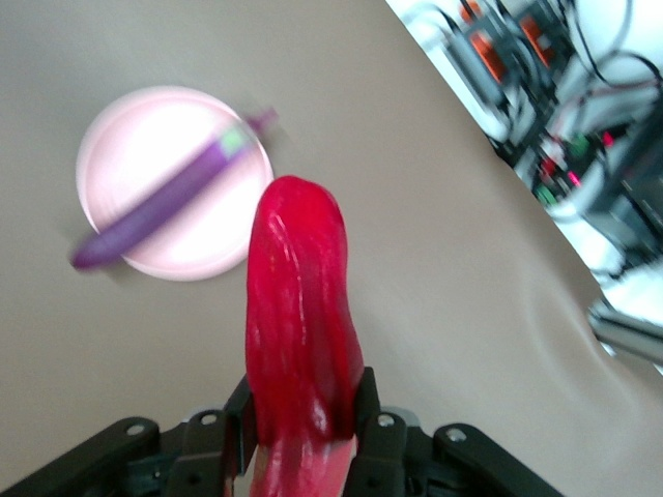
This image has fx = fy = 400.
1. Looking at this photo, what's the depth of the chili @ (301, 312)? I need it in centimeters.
11.2 centimeters
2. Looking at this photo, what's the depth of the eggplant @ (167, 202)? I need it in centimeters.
40.2 centimeters
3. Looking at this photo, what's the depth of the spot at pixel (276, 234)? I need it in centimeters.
11.2 centimeters
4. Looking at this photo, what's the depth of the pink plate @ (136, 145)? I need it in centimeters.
43.0 centimeters
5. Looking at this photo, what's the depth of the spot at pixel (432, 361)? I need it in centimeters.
52.4 centimeters
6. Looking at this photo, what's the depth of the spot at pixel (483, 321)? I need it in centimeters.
53.0 centimeters
